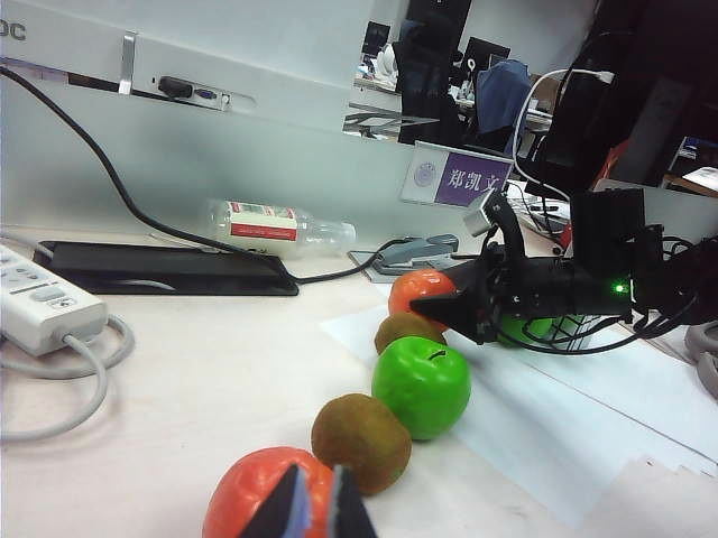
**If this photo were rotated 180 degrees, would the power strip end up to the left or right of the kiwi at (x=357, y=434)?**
right

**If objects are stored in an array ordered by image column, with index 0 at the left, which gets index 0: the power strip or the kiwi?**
the power strip

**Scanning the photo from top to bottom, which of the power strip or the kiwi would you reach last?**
the kiwi

